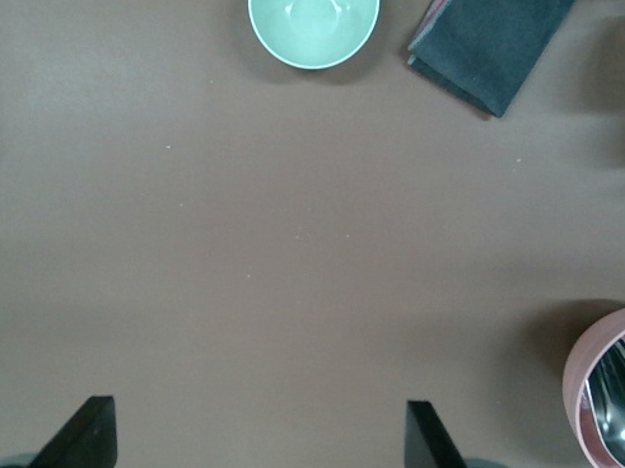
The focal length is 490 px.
Q1. Depth reading at pixel (329, 454)? (Unit: inches)
A1. 23.0 inches

Q2. what depth is pixel (469, 41) at
(Unit: inches)
A2. 19.1 inches

Q3. What's the distance to pixel (259, 101) from the camera position? (Unit: inches)
A3. 20.3 inches

Q4. Distance of pixel (239, 393) from camera < 13 inches?
A4. No

Q5. What distance is pixel (531, 387) from the camera at? (Unit: inches)
A5. 22.4 inches

